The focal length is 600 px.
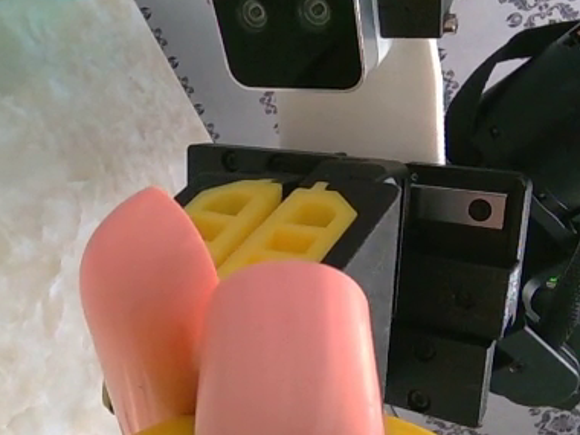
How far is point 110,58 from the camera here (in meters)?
0.498

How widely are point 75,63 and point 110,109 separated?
0.138 feet

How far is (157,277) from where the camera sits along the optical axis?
7.7 centimetres

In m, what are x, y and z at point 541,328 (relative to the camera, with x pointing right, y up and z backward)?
(0.100, -0.044, -0.239)

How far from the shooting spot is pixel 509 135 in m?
0.214

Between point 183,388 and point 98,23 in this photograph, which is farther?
point 98,23

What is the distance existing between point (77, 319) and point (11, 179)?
92 millimetres

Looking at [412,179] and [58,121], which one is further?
[58,121]

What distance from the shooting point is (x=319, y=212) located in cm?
13.9

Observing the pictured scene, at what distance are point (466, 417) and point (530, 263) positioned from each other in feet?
0.334

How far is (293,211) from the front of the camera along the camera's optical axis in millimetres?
138

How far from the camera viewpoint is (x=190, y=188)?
15.4 cm

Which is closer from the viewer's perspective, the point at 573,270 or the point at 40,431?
the point at 573,270

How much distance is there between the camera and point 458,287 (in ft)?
0.522

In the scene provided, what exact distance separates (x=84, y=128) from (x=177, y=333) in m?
0.388

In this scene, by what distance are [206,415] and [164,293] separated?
2.1 centimetres

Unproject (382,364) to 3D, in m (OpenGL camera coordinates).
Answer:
(0.022, -0.035, -0.142)

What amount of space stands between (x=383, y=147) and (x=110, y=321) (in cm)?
11.6

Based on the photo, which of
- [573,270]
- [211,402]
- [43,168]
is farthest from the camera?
[43,168]

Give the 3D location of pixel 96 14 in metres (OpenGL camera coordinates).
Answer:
(-0.162, 0.170, -0.502)

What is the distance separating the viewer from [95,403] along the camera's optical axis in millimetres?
348

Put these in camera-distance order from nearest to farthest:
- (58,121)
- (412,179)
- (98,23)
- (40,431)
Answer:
(412,179), (40,431), (58,121), (98,23)

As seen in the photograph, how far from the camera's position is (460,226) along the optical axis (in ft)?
0.538
